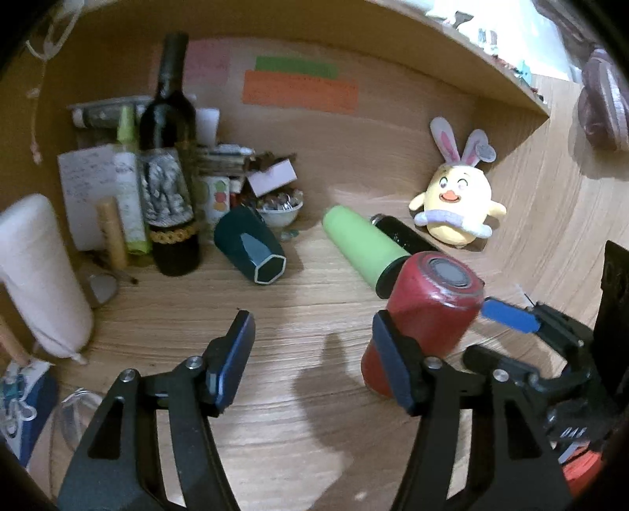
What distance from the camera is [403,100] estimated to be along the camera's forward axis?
39.7 centimetres

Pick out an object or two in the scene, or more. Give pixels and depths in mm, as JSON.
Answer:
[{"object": "small bowl", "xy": [281, 214], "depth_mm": 367}, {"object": "yellow plush chick", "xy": [456, 204], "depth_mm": 410}, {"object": "dark teal cup", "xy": [249, 249], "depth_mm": 269}, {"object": "red cup", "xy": [424, 318], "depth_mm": 123}, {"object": "wine bottle", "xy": [169, 169], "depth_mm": 205}]

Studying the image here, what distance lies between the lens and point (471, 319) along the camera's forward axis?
0.117 metres

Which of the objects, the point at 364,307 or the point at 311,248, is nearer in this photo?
the point at 364,307

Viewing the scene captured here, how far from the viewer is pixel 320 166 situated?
17.69 inches

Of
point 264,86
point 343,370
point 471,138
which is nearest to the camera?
point 343,370

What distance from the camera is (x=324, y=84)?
1.168ft

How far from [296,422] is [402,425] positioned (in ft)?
0.302

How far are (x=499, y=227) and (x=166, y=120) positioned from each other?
2.013ft

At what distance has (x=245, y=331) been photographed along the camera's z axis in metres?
0.103

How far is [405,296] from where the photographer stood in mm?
135

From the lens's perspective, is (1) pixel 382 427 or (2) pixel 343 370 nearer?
(1) pixel 382 427

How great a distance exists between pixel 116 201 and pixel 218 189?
0.147m

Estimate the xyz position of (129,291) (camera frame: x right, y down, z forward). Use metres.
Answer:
(-0.235, 0.045, 0.237)

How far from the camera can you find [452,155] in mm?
445

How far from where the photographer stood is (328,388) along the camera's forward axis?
0.191 m

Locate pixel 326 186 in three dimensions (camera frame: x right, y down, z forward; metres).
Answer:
(0.023, -0.139, 0.476)

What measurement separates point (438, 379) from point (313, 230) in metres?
0.384
